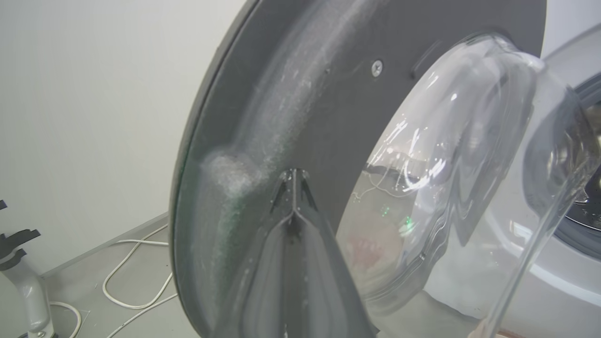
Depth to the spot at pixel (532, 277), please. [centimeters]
41.5 centimeters
